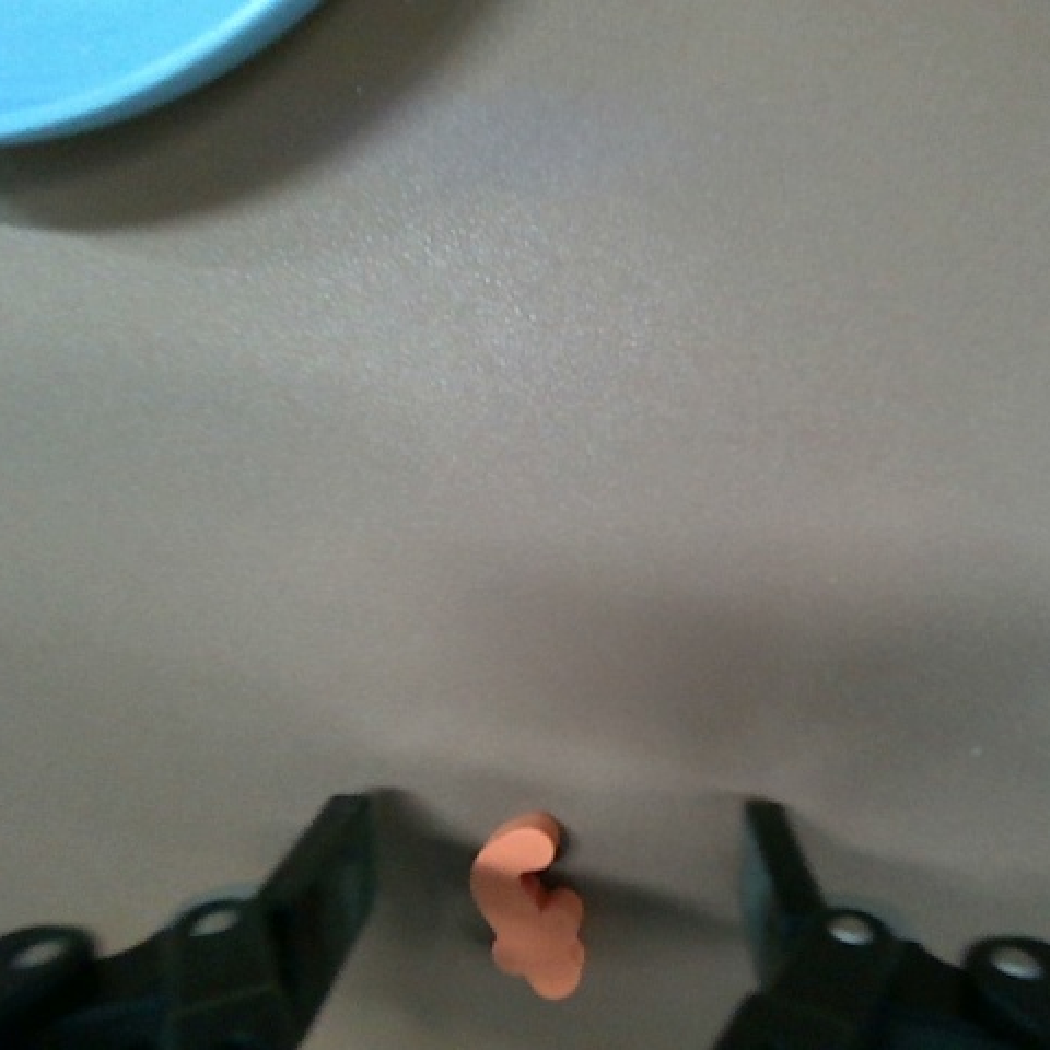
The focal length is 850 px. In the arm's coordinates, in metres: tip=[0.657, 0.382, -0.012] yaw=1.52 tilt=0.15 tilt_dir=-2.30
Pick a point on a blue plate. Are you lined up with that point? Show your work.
Blue plate: at (5, 71)
Spot straight below the gripper: (560, 836)
Error right in the picture ≈ -0.092 m
Error up in the picture ≈ 0.142 m
Picture right, in the arm's axes = (cos(yaw), sin(yaw)) = (cos(1.52), sin(1.52)) = (0.051, 0.999)
Picture up, in the arm's axes = (-sin(yaw), cos(yaw)) = (-0.999, 0.051)
Move = error right × picture right + error up × picture up = -0.092 × (0.051, 0.999) + 0.142 × (-0.999, 0.051) = (-0.147, -0.085) m
New position = tip + move = (0.657, 0.382) + (-0.147, -0.085) = (0.510, 0.297) m
Distance to move = √((-0.147)² + (-0.085)²) = 0.170 m
Lined up (within 0.02 m)? 0.170 ≥ 0.02, so no
